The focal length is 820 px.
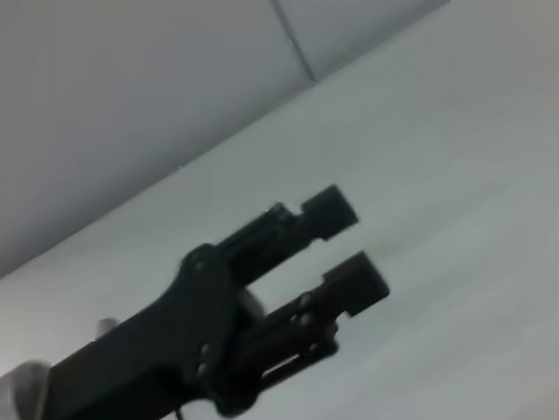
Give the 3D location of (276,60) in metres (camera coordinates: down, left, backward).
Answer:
(-0.133, 0.002, -0.736)

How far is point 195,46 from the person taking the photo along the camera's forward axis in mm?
704

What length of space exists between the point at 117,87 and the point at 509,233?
14.44 inches

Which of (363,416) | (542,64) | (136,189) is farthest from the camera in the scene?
(136,189)

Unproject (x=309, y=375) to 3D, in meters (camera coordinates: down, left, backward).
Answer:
(0.096, -0.017, -0.469)

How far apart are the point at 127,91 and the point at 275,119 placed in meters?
0.13

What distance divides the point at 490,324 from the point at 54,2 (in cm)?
41.7

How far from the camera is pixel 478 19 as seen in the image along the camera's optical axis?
0.68 m

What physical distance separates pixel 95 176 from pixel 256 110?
15.7 cm

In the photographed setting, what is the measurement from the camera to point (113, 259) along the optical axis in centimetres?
65.7

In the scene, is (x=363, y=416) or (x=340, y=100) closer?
(x=363, y=416)

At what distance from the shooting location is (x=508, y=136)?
1.811ft

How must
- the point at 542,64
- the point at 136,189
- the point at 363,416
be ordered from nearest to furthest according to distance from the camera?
the point at 363,416 → the point at 542,64 → the point at 136,189

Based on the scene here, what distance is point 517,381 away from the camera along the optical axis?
1.331 ft

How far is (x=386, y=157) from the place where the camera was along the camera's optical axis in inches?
23.39

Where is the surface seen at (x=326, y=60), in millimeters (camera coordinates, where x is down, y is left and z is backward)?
(-136, -43, -752)

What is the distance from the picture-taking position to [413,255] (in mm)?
507

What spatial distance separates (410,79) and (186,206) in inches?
8.16

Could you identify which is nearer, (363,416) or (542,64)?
(363,416)

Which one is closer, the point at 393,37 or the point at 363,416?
the point at 363,416

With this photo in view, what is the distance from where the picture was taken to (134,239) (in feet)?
2.18

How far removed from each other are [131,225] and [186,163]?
9.8 cm

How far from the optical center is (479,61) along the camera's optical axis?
63.2 centimetres
